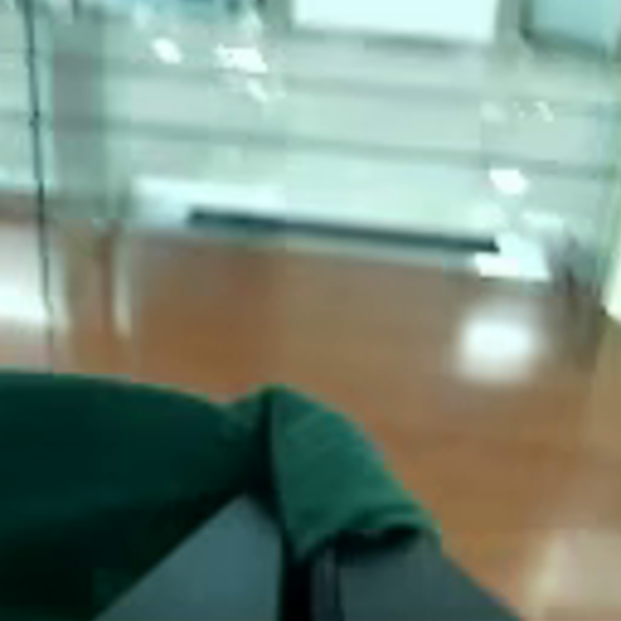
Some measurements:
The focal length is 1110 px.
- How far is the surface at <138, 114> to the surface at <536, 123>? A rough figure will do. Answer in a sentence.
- The vector from the surface at <138, 114> to the surface at <536, 123> has a length of 0.5 metres.
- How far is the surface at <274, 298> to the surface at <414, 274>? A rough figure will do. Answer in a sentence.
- The vector from the surface at <274, 298> to the surface at <414, 274> has a length of 0.2 metres.
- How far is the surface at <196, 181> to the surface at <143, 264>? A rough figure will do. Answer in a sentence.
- The vector from the surface at <196, 181> to the surface at <143, 264> has a length of 0.2 metres.
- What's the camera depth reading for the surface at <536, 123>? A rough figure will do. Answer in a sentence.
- The camera sees the surface at <536, 123> at a depth of 1.4 metres.
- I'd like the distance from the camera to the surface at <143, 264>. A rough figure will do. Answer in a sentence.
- Looking through the camera, the surface at <143, 264> is about 1.4 metres away.
